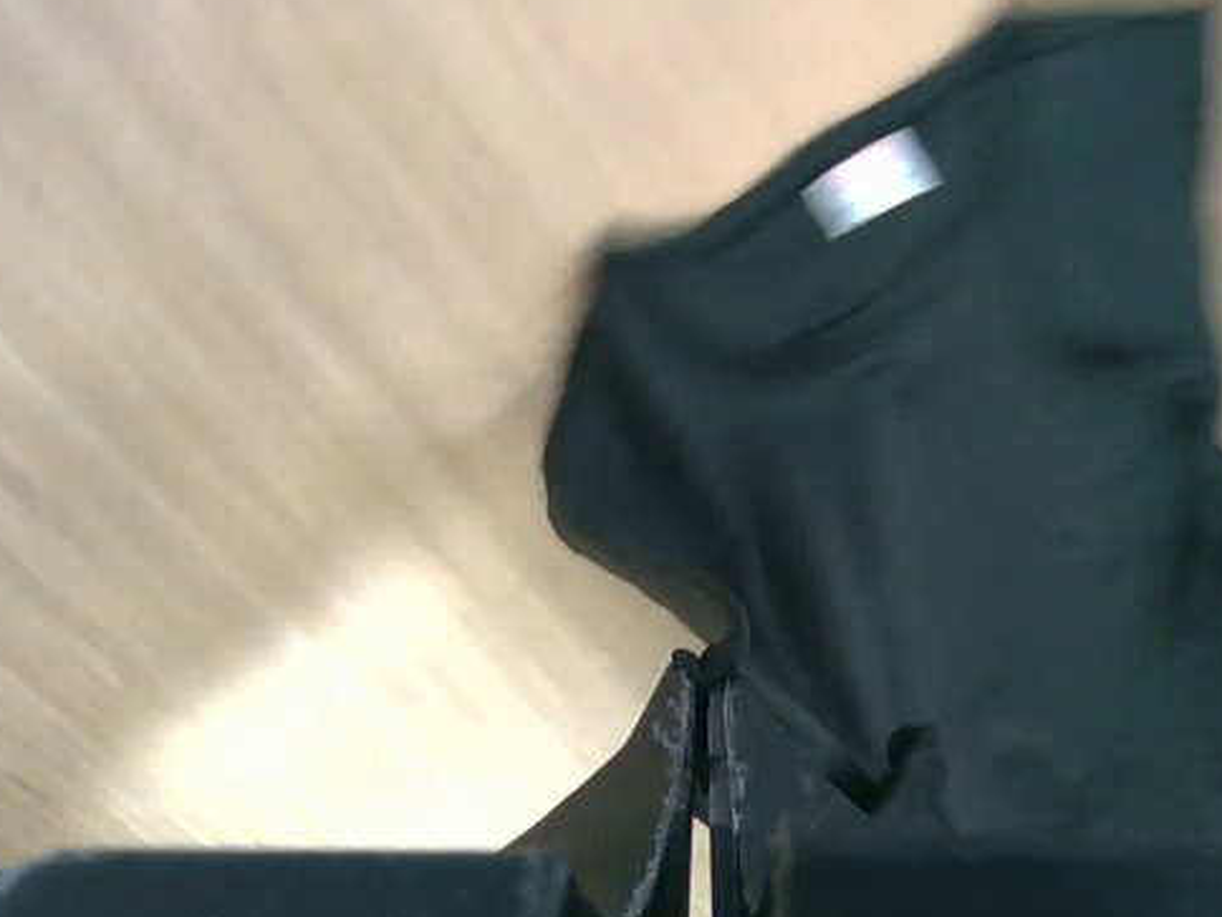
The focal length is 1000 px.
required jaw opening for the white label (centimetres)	2
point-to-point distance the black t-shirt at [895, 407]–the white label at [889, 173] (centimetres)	9
